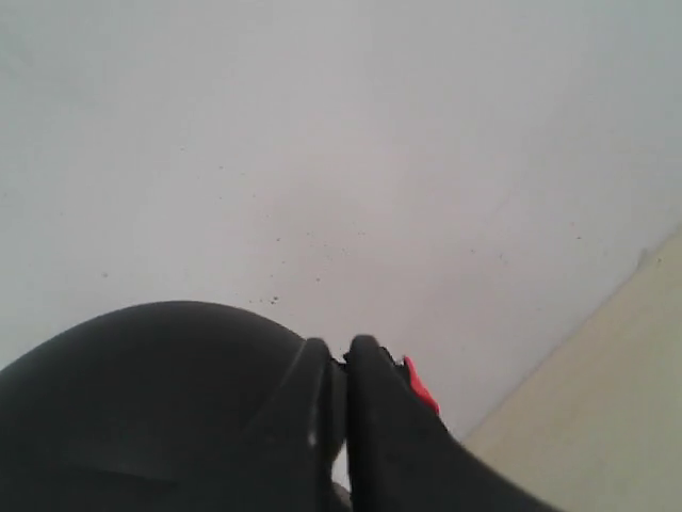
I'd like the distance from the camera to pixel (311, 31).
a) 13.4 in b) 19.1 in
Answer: b) 19.1 in
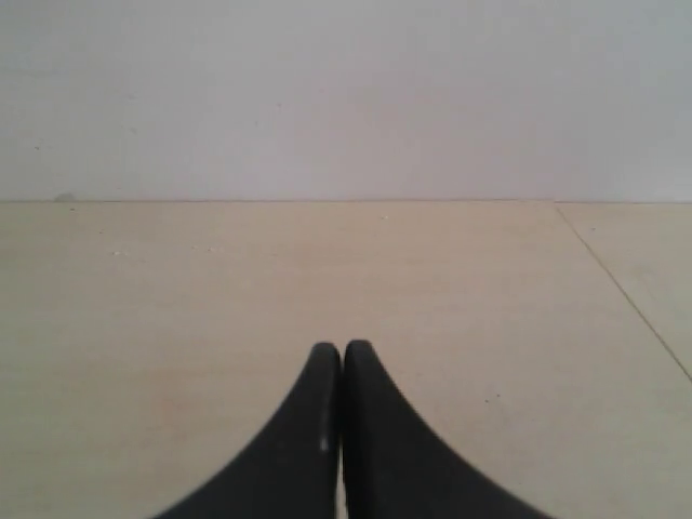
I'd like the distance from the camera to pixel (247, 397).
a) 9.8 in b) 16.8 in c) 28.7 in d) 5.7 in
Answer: b) 16.8 in
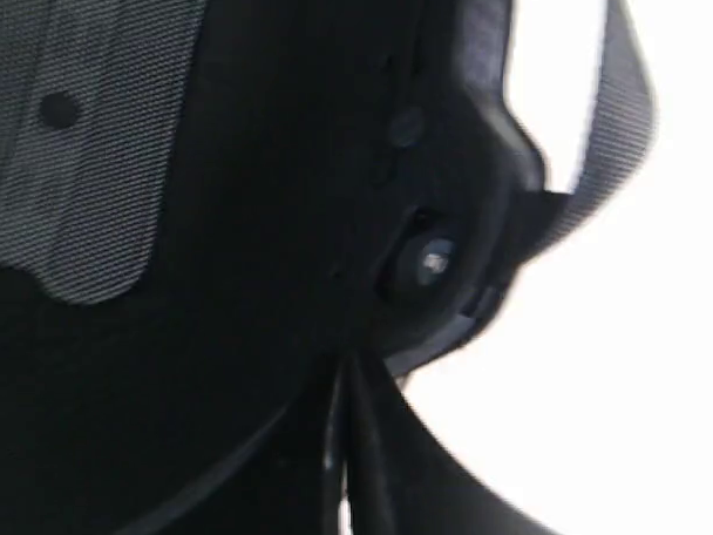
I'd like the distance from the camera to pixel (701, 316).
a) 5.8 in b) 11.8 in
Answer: b) 11.8 in
